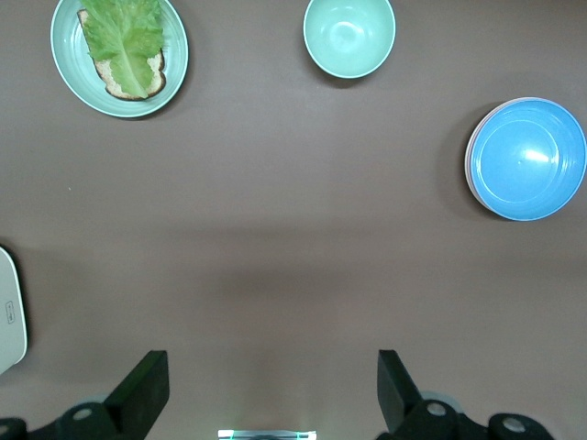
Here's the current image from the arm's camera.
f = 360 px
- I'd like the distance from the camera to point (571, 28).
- The image puts point (571, 28) at a depth of 57.3 cm.
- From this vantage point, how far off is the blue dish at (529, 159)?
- The blue dish at (529, 159) is at a depth of 60.8 cm.
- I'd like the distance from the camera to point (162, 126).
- From the lens, point (162, 126) is about 57.4 cm away.
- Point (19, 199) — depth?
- Point (19, 199) sits 58.6 cm from the camera.
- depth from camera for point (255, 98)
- The range from the camera to point (255, 98) is 57.3 cm.
